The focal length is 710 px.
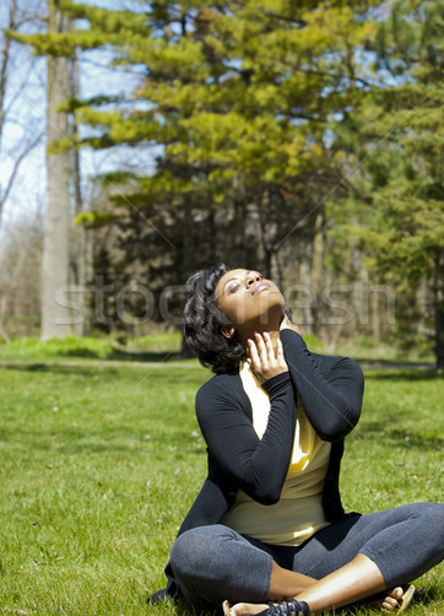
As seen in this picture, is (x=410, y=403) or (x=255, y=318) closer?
(x=255, y=318)

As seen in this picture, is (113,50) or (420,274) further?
(113,50)

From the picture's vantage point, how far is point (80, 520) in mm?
4085

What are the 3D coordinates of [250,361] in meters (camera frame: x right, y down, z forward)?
(0.11, 0.20, 2.62)

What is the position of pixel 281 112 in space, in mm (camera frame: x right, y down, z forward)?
(1348, -4433, 16020)

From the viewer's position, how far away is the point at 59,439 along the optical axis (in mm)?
7239

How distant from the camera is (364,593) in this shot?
244 centimetres

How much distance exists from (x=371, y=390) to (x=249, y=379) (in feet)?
26.7

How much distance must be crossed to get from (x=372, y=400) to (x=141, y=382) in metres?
4.45

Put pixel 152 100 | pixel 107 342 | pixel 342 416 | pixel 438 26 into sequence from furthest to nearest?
pixel 107 342, pixel 152 100, pixel 438 26, pixel 342 416

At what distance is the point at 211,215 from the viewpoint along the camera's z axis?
79.8ft

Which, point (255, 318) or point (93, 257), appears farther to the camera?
point (93, 257)

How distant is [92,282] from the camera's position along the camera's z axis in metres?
27.3

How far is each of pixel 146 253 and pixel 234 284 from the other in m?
22.9

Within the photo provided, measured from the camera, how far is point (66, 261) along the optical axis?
63.3 feet

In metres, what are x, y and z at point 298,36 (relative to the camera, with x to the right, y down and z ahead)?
(1.59, -5.64, 14.66)

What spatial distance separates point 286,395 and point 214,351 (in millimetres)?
371

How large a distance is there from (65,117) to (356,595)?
18.8 meters

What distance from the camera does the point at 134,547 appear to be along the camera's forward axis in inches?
141

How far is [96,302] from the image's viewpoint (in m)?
27.7

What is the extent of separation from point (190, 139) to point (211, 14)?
5457 millimetres

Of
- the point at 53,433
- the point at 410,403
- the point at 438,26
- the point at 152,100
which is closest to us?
the point at 53,433

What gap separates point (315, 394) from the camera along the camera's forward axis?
2.46 m
